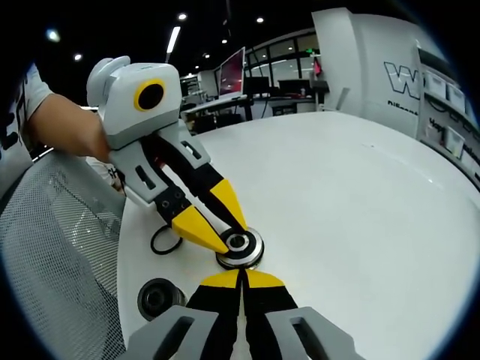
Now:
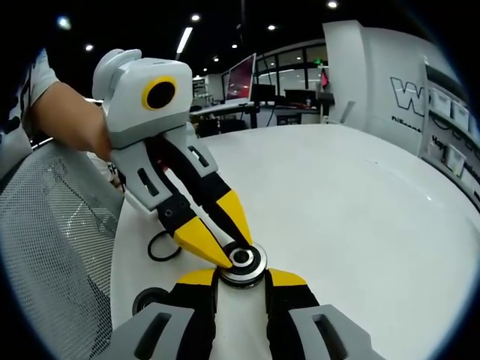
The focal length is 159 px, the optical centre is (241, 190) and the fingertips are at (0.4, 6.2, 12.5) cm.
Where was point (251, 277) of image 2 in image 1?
[248, 261]
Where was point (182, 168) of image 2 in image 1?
[177, 162]
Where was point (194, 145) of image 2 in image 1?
[187, 139]
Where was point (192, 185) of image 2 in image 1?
[187, 177]
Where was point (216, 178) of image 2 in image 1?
[209, 168]
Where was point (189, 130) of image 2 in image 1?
[181, 127]
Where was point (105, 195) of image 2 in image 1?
[107, 198]
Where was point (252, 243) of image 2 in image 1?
[247, 228]
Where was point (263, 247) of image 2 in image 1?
[258, 231]
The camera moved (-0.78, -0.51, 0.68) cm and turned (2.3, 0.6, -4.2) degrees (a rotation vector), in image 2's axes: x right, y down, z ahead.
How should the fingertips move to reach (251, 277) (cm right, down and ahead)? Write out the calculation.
Same point in image 1: (248, 261)
Lens distortion: too large to triangulate
Depth by eye ≈ 10.7 cm
Right of the camera ≈ 0.8 cm
Down from the camera ≈ 6.6 cm
Offset = (right, down, depth) - fingertips = (0.8, 6.6, 10.7) - (0.4, 6.2, 12.5) = (0.4, 0.4, -1.8) cm
Between the fingers? yes
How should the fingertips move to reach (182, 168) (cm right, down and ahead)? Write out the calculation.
Same point in image 1: (177, 162)
Lens distortion: small
Corrected for the turn = (177, 162) rotated by (-2.3, -0.6, 4.2) degrees = (177, 164)
Parallax in x = 177 - 182 = -5 px, too small to triangulate
Depth by eye ≈ 13.2 cm
Right of the camera ≈ -5.2 cm
Down from the camera ≈ -2.0 cm
Offset = (right, down, depth) - fingertips = (-5.2, -2.0, 13.2) - (0.4, 6.2, 12.5) = (-5.6, -8.2, 0.7) cm
Between the fingers? no
